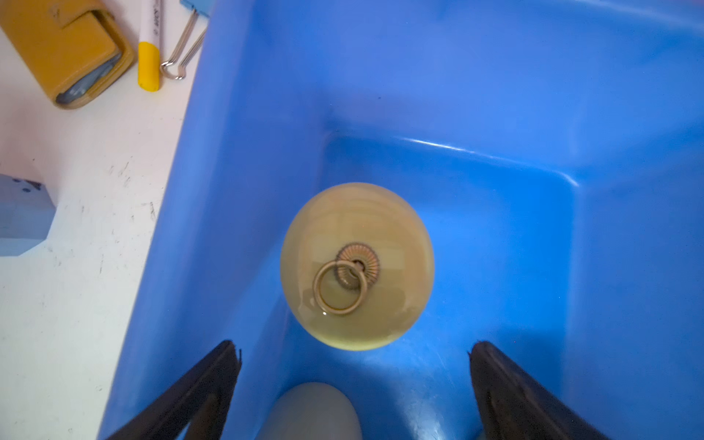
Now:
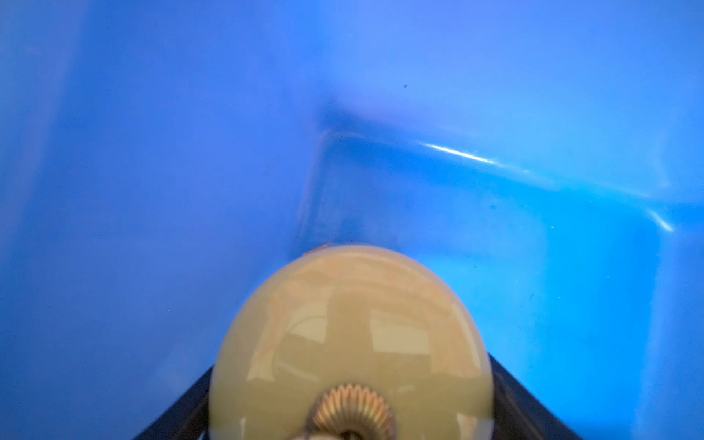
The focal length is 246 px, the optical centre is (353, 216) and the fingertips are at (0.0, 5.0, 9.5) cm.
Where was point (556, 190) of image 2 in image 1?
[496, 163]
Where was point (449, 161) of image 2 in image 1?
[417, 148]
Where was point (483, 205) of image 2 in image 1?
[444, 176]
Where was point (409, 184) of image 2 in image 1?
[389, 164]
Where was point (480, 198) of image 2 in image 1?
[442, 172]
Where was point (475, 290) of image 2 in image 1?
[448, 231]
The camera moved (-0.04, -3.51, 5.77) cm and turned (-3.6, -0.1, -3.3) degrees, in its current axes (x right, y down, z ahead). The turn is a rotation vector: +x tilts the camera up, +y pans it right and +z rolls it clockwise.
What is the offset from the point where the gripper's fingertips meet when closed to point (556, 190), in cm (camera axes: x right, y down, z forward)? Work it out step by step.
Match in image 1: (496, 163)
Lens distortion: small
With the camera's turn undone = (496, 163) rotated by (3.6, 0.1, 3.3) degrees = (502, 155)
Parallax in x = 502 − 556 = -54 px
Pixels from centre = 502 − 353 = 149 px
Depth = (focal length × move right − pixels from centre × move ahead) ÷ parallax = (246 × (-0.04) − 149 × 5.77) ÷ (-54) = (-9.84 − 859.73) ÷ (-54) = -869.57 ÷ (-54) = 16.1 cm
Right of the camera = (x − centre x) × depth ÷ focal length = (556 − 353) × 16.1 ÷ 246 = 13.3 cm
Down from the camera = (y − centre y) × depth ÷ focal length = (190 − 216) × 16.1 ÷ 246 = -1.7 cm
From the fingertips = (right, down, depth) − fingertips = (13.3, -1.7, 16.1) − (0.0, 5.0, 9.5) = (13.3, -6.7, 6.6) cm
Would the fingertips close on that exact spot? no
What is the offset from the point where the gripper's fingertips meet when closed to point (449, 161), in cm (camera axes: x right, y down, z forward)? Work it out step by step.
Match in image 1: (417, 148)
Lens distortion: small, but non-square pixels can throw off triangulation
Depth ≈ 15.9 cm
Right of the camera ≈ 6.2 cm
Down from the camera ≈ -3.3 cm
From the fingertips = (right, down, depth) − fingertips = (6.2, -3.3, 15.9) − (0.0, 5.0, 9.5) = (6.2, -8.3, 6.4) cm
Would the fingertips close on that exact spot? no
